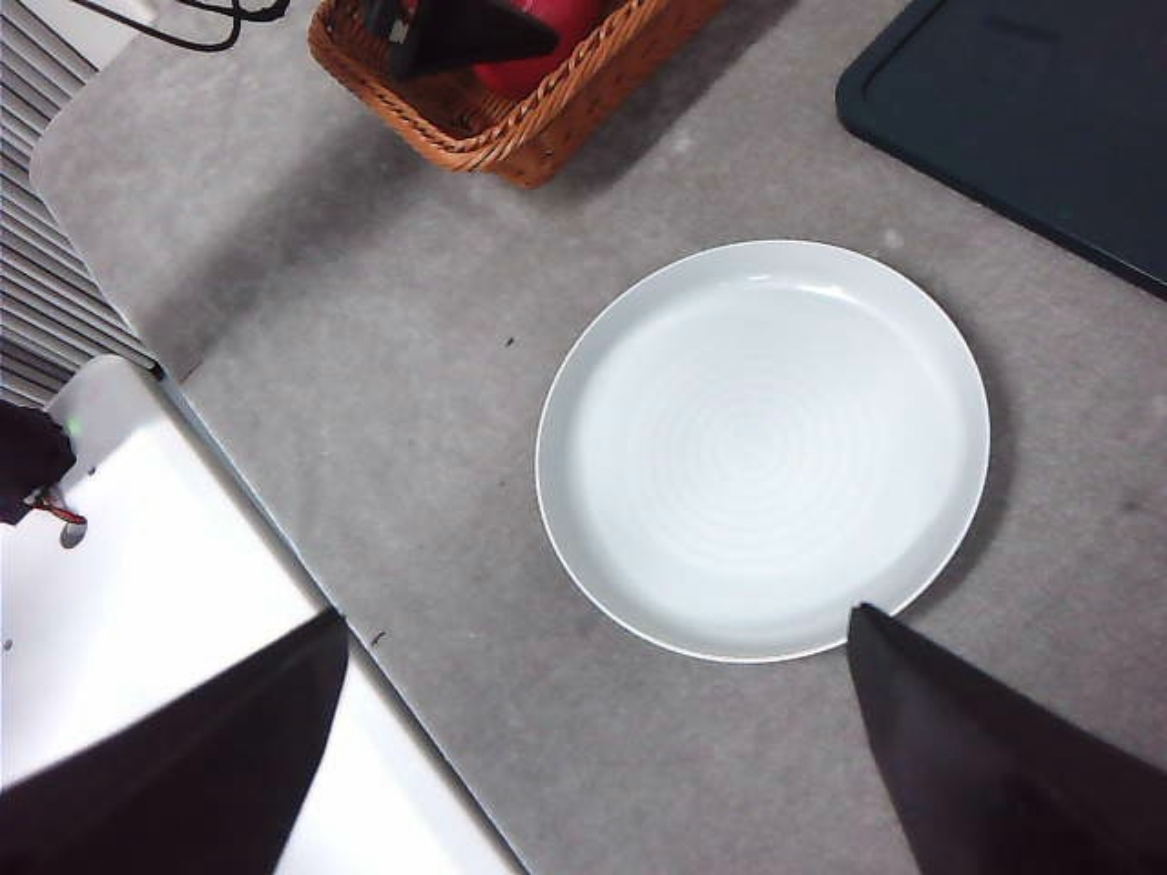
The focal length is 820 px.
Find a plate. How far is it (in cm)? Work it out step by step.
Position in the image: (763, 442)
Edges: (537, 451), (987, 451)
Size in the image = 987 - 537 = 450 px
Actual size ~ 18.3 cm
Depth = focal length * actual size / size in the image = 820 * 18.3 / 450 = 33.3 cm
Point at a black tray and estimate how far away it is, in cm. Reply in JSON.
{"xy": [1023, 101], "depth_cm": 36.5}
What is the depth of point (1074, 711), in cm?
28.0
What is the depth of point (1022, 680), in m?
0.288
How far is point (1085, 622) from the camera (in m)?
0.288
